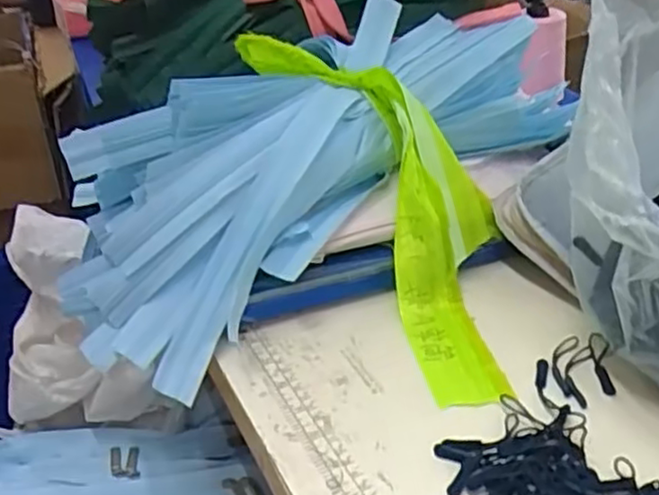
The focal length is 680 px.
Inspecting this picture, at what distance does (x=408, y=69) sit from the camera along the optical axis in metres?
0.606

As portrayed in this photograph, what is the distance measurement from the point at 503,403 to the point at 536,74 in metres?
0.365

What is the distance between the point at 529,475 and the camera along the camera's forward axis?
0.389 metres

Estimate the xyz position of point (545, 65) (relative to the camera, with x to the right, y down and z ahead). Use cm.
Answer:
(21.8, -18.4, 68.4)

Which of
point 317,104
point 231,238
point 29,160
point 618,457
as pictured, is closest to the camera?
point 618,457

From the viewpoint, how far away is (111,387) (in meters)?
0.636

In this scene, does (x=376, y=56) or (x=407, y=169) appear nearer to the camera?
(x=407, y=169)

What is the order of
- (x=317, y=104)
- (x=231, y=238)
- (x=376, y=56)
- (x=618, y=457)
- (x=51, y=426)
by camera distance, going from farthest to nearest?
(x=51, y=426), (x=376, y=56), (x=317, y=104), (x=231, y=238), (x=618, y=457)

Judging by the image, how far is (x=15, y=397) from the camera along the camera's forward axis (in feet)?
2.149

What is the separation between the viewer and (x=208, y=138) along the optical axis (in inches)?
19.84

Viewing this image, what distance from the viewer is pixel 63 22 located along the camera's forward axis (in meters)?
0.963

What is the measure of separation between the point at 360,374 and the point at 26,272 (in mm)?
345

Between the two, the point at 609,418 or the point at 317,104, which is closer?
the point at 609,418

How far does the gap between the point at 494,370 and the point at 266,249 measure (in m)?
0.188

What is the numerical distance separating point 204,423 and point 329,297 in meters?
0.259

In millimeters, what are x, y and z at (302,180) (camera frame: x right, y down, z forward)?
(-21, -53, 532)

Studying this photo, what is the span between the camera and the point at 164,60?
0.674m

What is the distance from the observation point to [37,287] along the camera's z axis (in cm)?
63.1

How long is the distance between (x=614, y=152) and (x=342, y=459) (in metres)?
0.243

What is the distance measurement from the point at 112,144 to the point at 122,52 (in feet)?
0.667

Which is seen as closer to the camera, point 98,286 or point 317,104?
point 98,286

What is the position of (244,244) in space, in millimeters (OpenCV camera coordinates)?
(-63, -2, 504)

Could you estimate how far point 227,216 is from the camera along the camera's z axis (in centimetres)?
49.7
